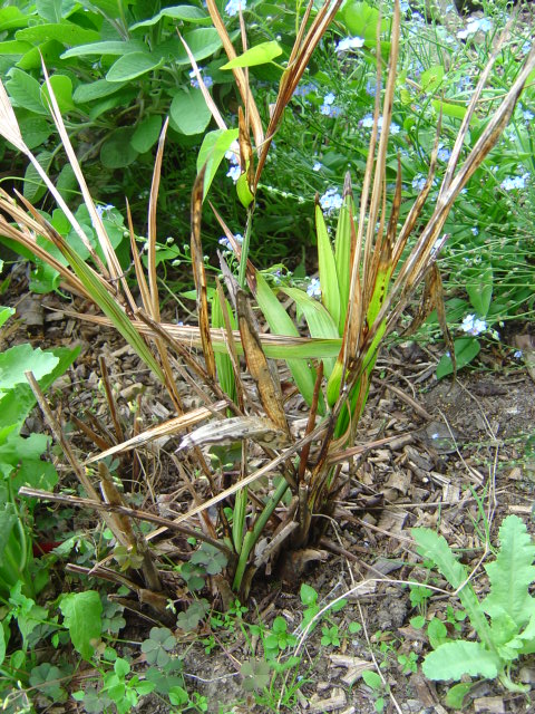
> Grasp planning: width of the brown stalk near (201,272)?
0.9 cm
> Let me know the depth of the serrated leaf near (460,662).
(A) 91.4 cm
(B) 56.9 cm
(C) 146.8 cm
A
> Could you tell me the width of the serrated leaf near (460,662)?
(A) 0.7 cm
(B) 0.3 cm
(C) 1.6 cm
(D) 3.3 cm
D
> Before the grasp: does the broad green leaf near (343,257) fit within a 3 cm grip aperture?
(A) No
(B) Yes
B
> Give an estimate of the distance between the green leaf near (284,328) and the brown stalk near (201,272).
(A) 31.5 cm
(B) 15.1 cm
B
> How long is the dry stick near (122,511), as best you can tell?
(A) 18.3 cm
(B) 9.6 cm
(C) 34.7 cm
A
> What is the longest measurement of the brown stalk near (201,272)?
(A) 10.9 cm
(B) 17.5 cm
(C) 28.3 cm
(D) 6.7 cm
B
